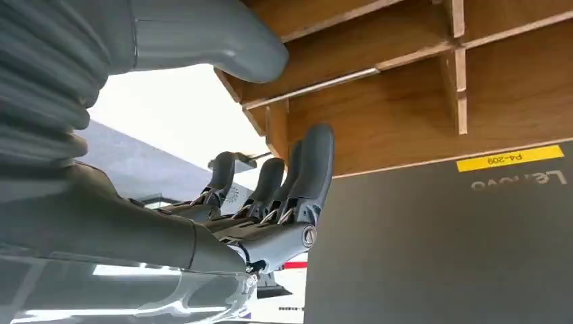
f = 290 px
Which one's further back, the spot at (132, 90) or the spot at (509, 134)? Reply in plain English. It's the spot at (132, 90).
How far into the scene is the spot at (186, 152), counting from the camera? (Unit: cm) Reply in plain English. Roughly 47.4 cm.
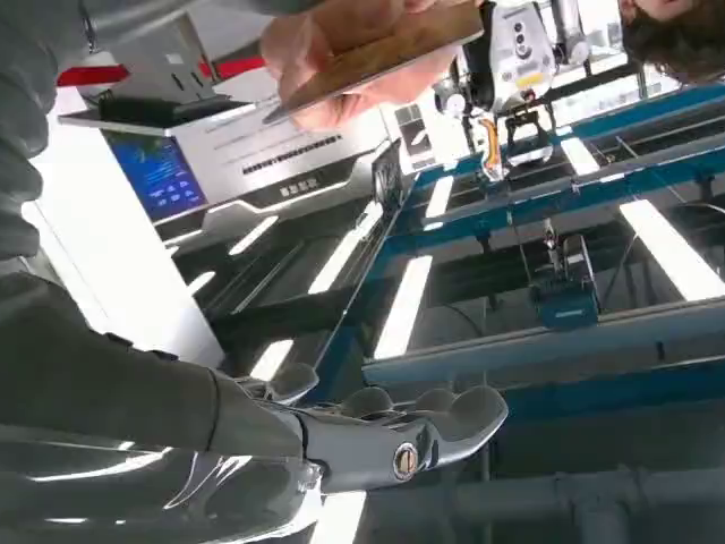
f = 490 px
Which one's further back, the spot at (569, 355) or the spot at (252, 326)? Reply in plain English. It's the spot at (252, 326).
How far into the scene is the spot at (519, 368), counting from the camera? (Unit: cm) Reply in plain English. Roughly 252.2 cm.
